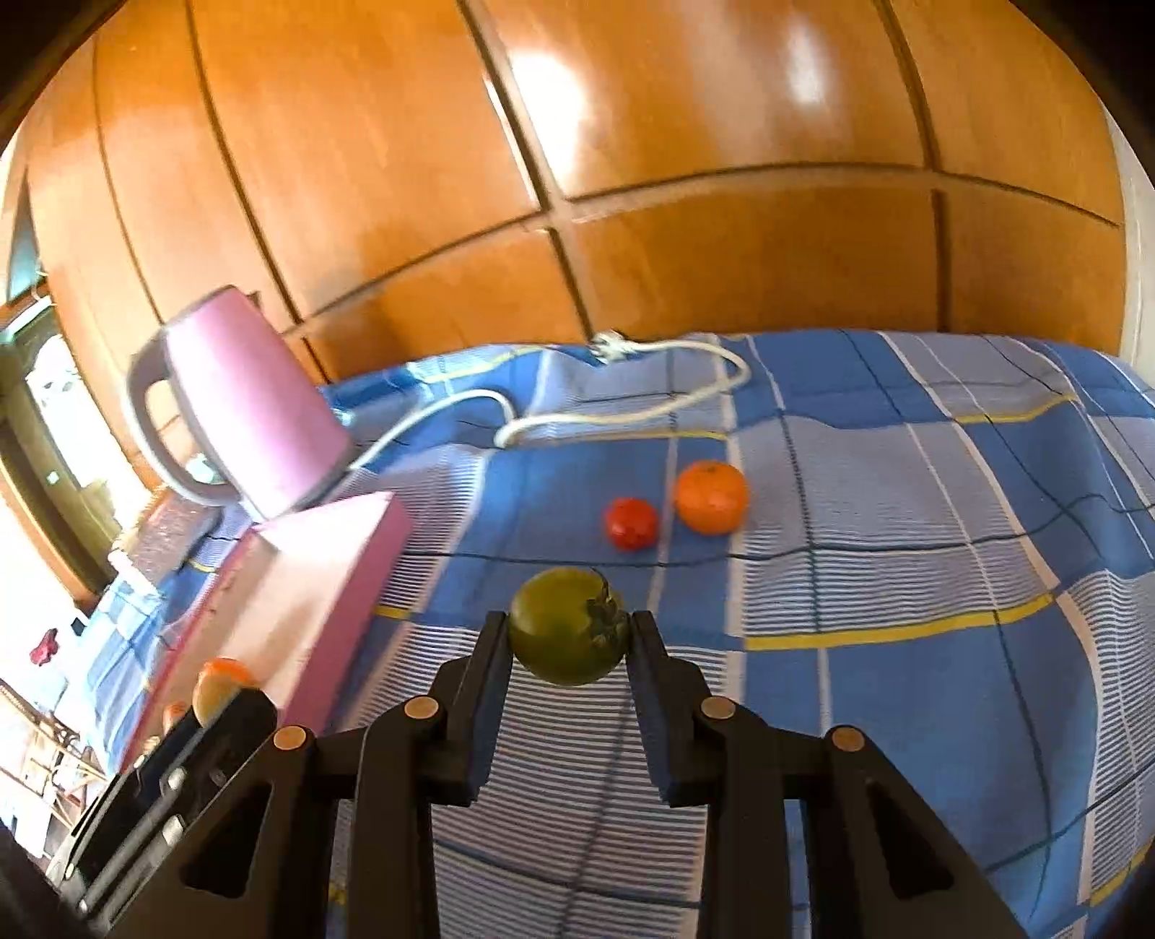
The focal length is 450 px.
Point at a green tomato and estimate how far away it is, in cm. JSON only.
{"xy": [567, 625], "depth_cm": 10.5}
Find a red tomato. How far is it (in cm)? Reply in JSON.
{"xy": [630, 522], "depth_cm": 22.4}
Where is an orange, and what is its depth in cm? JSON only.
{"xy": [709, 497], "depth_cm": 21.0}
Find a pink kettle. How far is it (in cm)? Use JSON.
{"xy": [246, 404], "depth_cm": 32.5}
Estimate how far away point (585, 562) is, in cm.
23.6
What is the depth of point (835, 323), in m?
0.356
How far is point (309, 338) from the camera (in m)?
0.508
